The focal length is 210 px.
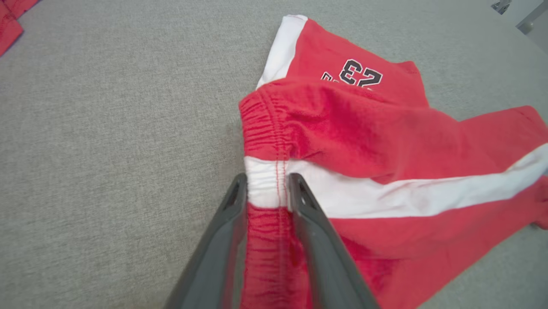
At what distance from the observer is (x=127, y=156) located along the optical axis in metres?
0.136

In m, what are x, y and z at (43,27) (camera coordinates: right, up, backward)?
(-0.214, 0.114, -0.185)

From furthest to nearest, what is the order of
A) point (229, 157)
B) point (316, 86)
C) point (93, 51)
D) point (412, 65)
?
1. point (412, 65)
2. point (93, 51)
3. point (229, 157)
4. point (316, 86)

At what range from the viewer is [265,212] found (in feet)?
0.331

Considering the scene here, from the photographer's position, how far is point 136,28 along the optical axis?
0.194 m

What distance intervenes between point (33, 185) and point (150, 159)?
0.068m

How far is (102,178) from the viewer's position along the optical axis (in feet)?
0.419

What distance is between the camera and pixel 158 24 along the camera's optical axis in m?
0.201

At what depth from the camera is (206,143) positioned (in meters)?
0.147

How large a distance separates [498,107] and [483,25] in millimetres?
225

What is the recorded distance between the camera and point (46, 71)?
15.8 centimetres

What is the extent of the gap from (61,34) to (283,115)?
22.5 cm

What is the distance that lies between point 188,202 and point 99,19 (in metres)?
0.209

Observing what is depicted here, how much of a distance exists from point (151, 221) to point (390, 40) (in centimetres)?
29.6

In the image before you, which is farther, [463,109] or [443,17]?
[443,17]

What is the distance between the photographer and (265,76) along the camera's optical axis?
16.9 cm

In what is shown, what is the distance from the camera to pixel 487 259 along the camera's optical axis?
0.503 feet

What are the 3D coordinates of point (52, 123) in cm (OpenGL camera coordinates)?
(-14.9, 1.7, -13.8)

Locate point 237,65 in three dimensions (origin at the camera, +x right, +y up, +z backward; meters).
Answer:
(-0.030, 0.073, -0.186)

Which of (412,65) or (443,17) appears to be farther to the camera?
(443,17)

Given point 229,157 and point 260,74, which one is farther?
point 260,74

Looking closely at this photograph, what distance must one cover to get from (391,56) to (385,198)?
0.178 meters

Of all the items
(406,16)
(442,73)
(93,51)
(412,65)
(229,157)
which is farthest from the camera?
(406,16)
